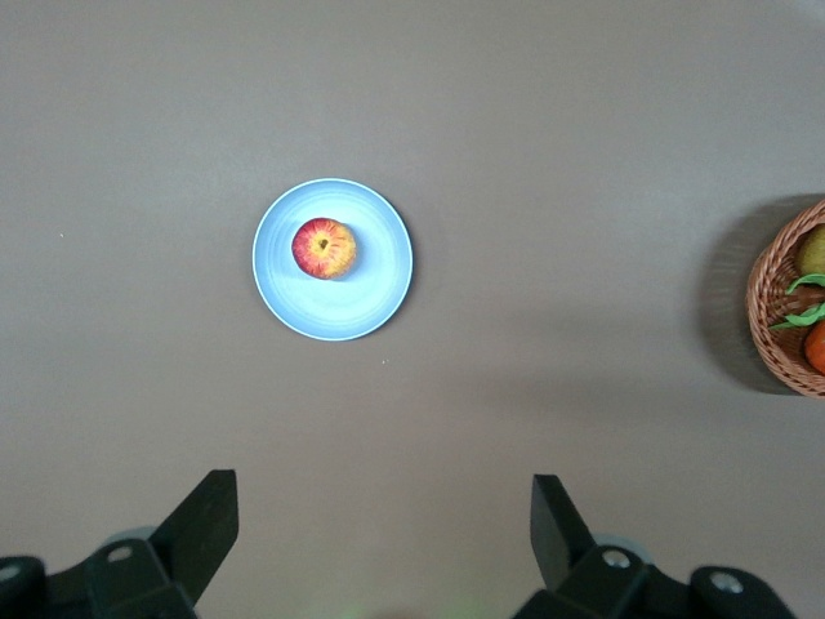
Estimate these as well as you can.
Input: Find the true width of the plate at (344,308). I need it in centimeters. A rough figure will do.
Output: 20 centimeters
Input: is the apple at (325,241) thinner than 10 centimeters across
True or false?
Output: true
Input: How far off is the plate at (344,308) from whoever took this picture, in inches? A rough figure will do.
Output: 25 inches
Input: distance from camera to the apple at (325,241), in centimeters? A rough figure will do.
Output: 57 centimeters
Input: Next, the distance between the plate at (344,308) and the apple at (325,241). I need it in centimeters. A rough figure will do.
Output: 10 centimeters
